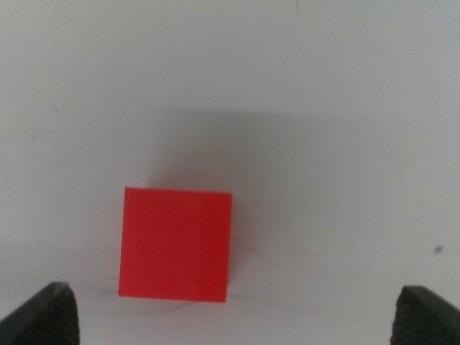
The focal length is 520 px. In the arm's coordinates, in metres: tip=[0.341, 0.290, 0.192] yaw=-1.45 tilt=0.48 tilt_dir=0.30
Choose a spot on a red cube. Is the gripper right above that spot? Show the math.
Red cube: at (175, 219)
Where the gripper would land: (245, 276)
Gap right in the image ≈ -0.025 m
Gap up in the image ≈ 0.027 m
Image right, in the arm's axes = (cos(yaw), sin(yaw)) = (cos(-1.45), sin(-1.45)) = (0.121, -0.993)
Image up, in the arm's axes = (-sin(yaw), cos(yaw)) = (0.993, 0.121)
Move = gap right × image right + gap up × image up = -0.025 × (0.121, -0.993) + 0.027 × (0.993, 0.121) = (0.024, 0.028) m
Goal = tip + move = (0.341, 0.290) + (0.024, 0.028) = (0.365, 0.318) m
Length of the move = √(0.024² + 0.028²) = 0.037 m
Lined up (within 0.02 m)? 0.037 ≥ 0.02, so no
